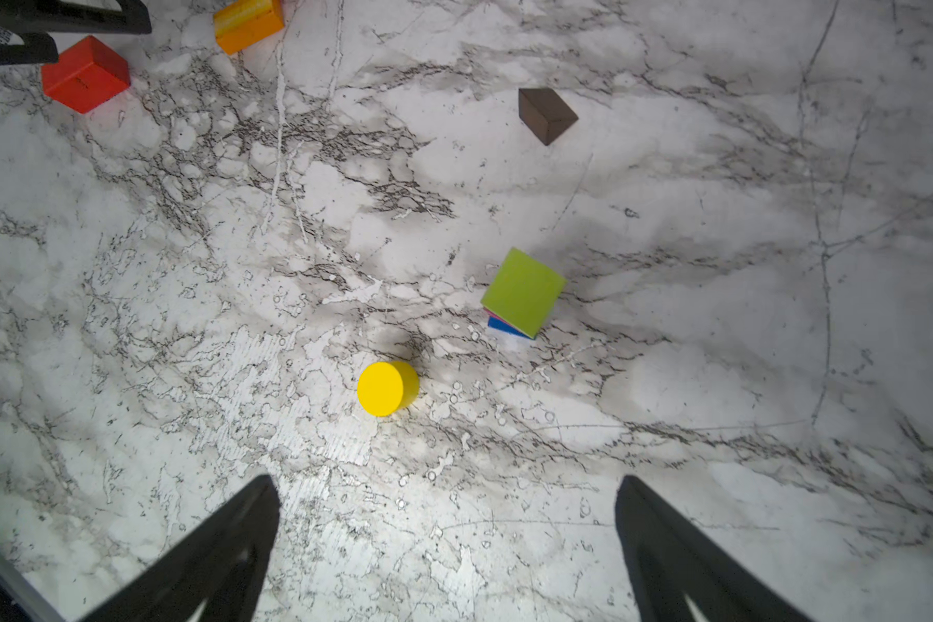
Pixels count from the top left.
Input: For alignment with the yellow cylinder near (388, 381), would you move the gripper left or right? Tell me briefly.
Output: The yellow cylinder near (388, 381) lies to the gripper's left.
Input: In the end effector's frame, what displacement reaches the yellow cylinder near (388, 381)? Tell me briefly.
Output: Shift 0.034 m left, 0.045 m down and 0.101 m forward.
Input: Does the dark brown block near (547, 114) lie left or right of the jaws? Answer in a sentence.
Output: For alignment with the dark brown block near (547, 114), the direction of travel is right.
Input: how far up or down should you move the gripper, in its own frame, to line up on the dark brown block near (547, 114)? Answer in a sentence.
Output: Seen from the wrist camera, the dark brown block near (547, 114) sits off the gripper axis vertically, at 0.086 m up.
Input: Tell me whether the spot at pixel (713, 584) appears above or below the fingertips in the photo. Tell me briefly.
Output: In the photo, the spot at pixel (713, 584) is below the fingertips.
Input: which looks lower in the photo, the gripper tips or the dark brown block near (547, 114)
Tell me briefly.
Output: The gripper tips are lower in the photo.
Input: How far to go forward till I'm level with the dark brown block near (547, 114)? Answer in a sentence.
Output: Along where the gripper points, the separation between its tips and the dark brown block near (547, 114) is 0.172 m.
